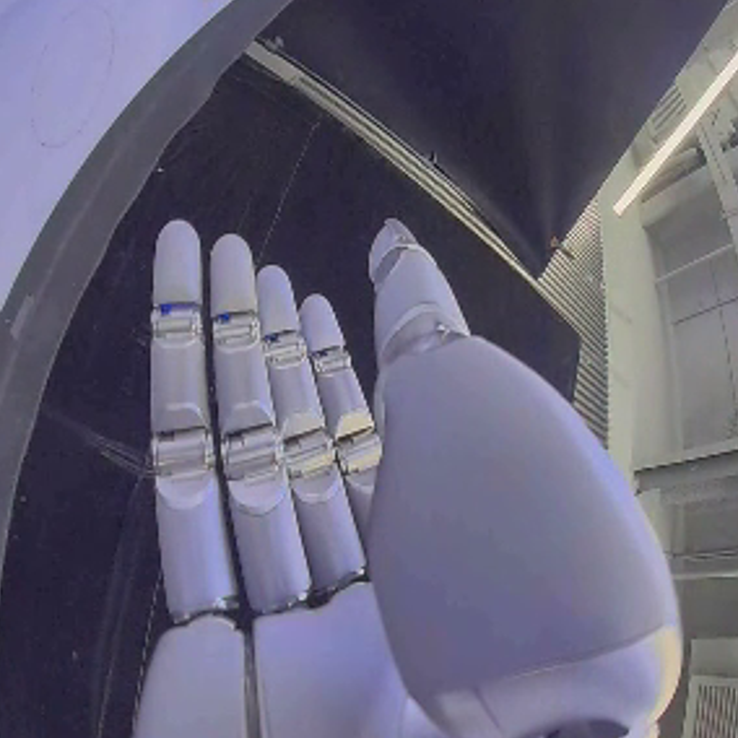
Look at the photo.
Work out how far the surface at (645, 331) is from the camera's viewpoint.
About 217.5 cm
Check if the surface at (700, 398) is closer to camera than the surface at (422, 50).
No
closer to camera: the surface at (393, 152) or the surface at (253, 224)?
The surface at (253, 224)
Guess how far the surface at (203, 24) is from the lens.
About 23.9 cm
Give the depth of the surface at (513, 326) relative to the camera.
About 116.2 cm
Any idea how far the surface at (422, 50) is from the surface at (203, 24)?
About 102.7 cm
